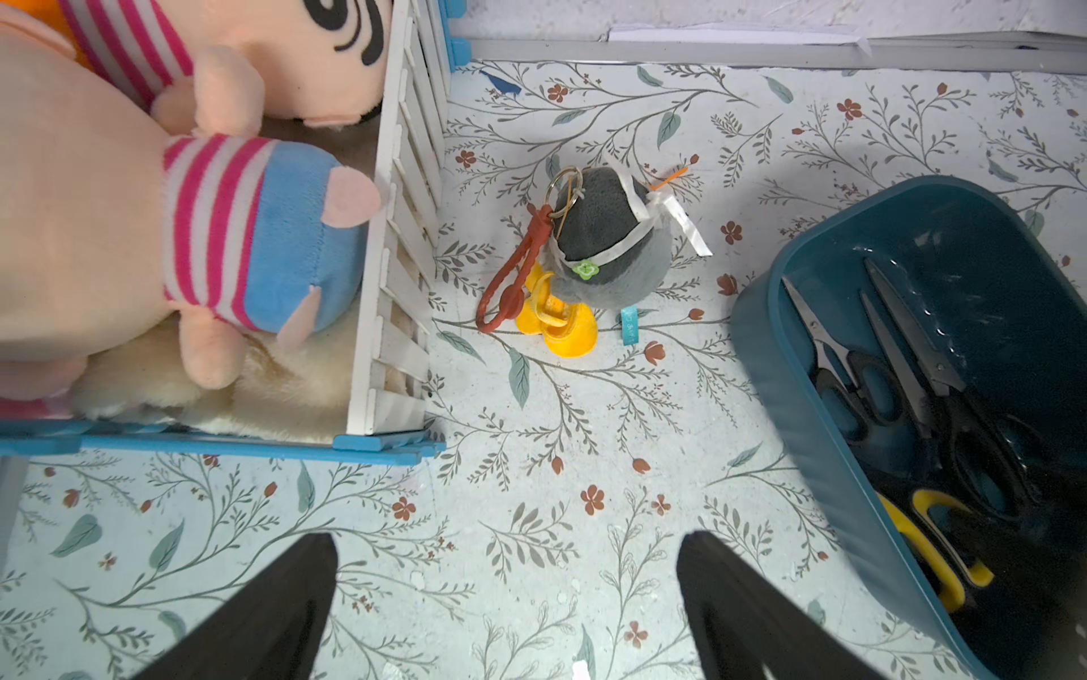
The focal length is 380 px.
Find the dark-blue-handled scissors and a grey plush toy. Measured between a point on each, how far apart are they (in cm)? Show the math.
Dark-blue-handled scissors: pixel (851, 390), depth ≈ 25.4 cm
Grey plush toy: pixel (602, 220), depth ≈ 20.4 cm
Difference across the image ≈ 20.1 cm
Depth difference = 25.4 - 20.4 = 5.0 cm
Total distance = √(difference across the image² + depth difference²) = √(20.1² + 5.0²) = 20.7 cm
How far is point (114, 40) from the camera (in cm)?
17.1
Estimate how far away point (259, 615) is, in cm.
6.7
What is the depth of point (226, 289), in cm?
16.2
